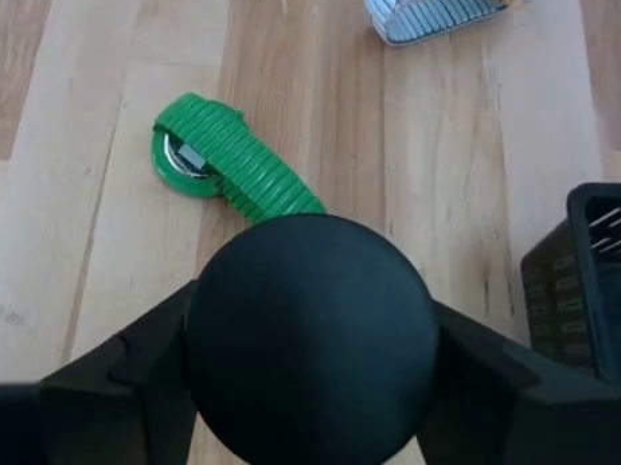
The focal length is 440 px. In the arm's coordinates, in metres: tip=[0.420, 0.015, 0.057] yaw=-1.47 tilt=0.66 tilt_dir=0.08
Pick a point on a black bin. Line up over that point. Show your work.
Black bin: at (612, 289)
Going straight down, the gripper lands at: (298, 299)
Gap right in the image ≈ 0.136 m
Gap up in the image ≈ 0.013 m
Image right, in the arm's axes = (cos(yaw), sin(yaw)) = (cos(-1.47), sin(-1.47)) = (0.101, -0.995)
Image up, in the arm's axes = (-sin(yaw), cos(yaw)) = (0.995, 0.101)
Move = gap right * image right + gap up * image up = 0.136 * (0.101, -0.995) + 0.013 * (0.995, 0.101) = (0.027, -0.134) m
Target = tip + move = (0.420, 0.015) + (0.027, -0.134) = (0.447, -0.119) m
Distance to move = sqrt(0.027^2 + (-0.134)^2) = 0.137 m
Already lined up (within 0.02 m)? 0.137 >= 0.02, so no
